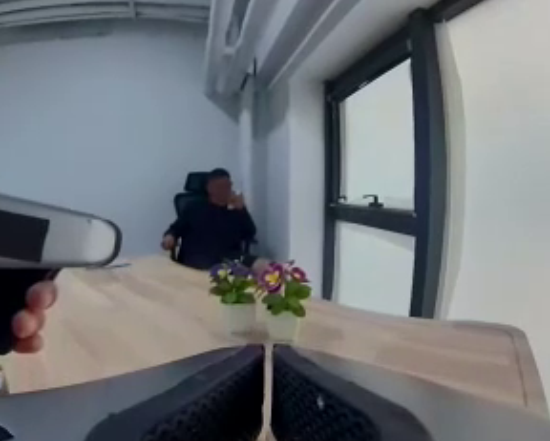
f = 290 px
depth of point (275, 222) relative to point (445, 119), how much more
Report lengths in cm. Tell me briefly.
Measured from the camera, point (275, 222) sits behind point (445, 119) by 119.3 centimetres.
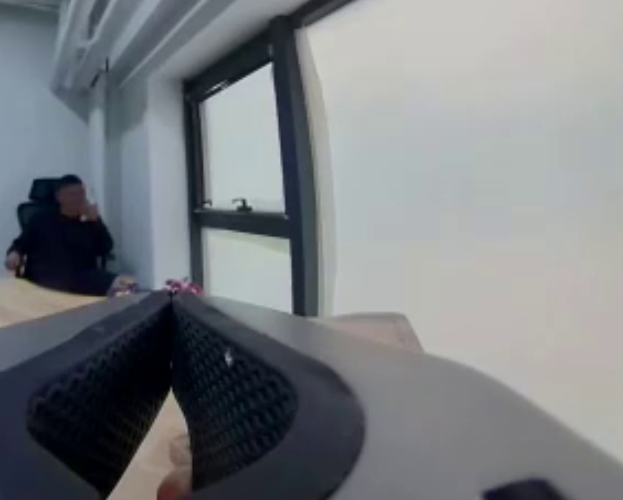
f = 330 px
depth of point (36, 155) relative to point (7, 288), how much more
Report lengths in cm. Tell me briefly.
Measured from the camera, point (36, 155) sits behind point (7, 288) by 106.4 centimetres.
